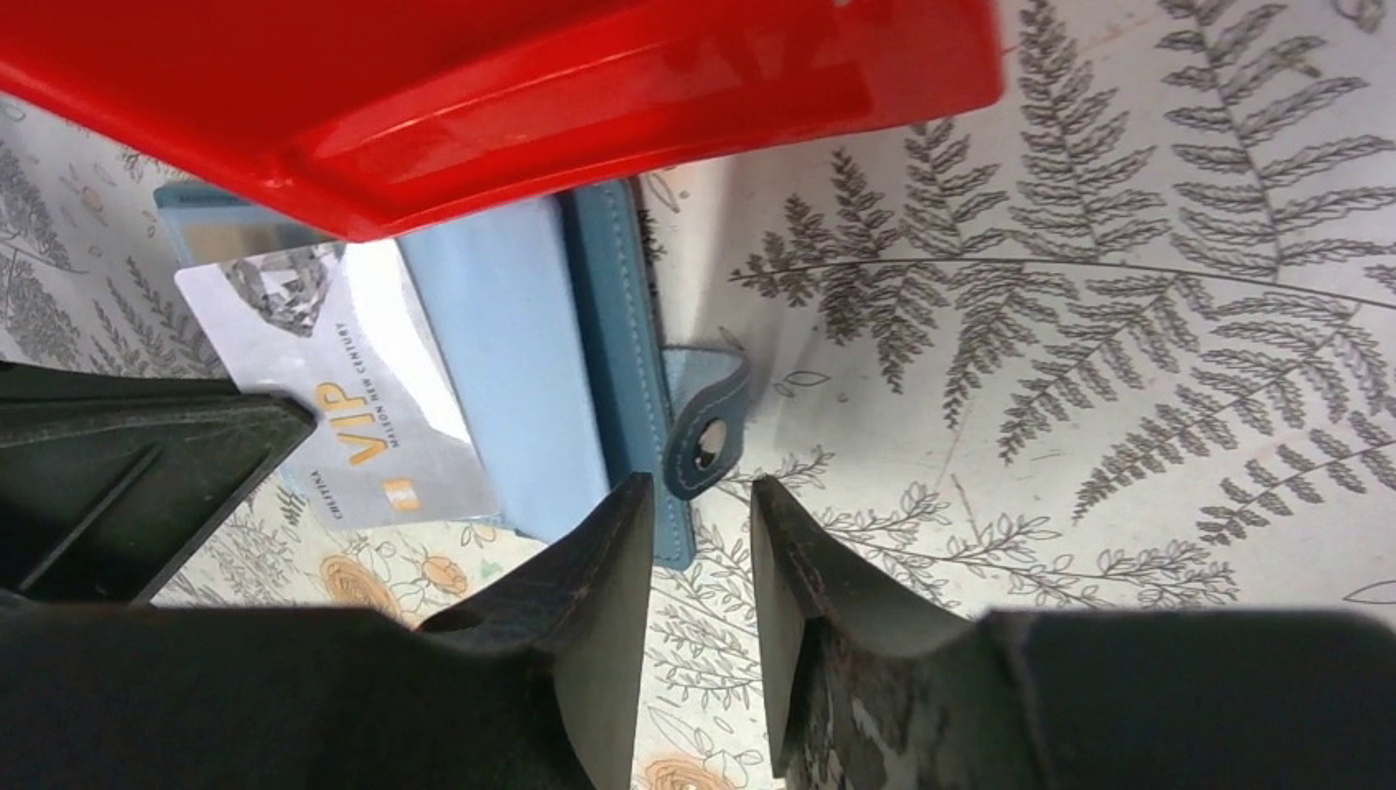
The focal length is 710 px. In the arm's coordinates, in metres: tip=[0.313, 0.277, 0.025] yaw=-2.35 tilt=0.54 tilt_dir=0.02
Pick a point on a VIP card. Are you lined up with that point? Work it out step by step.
VIP card: pixel (353, 420)
Going straight down, the gripper lands at: (707, 481)
Error right in the image ≈ -0.104 m
Error up in the image ≈ -0.007 m, ignoring height (the point only appears above the landing spot because of the viewpoint)
Image right, in the arm's axes = (cos(yaw), sin(yaw)) = (cos(-2.35), sin(-2.35)) = (-0.703, -0.711)
Image up, in the arm's axes = (-sin(yaw), cos(yaw)) = (0.711, -0.703)
Move = error right · image right + error up · image up = -0.104 · (-0.703, -0.711) + (-0.007) · (0.711, -0.703) = (0.068, 0.079) m
Target = tip + move = (0.313, 0.277) + (0.068, 0.079) = (0.381, 0.356) m
Distance to move = √(0.068² + 0.079²) = 0.104 m
Lined up (within 0.02 m)? 0.104 ≥ 0.02, so no
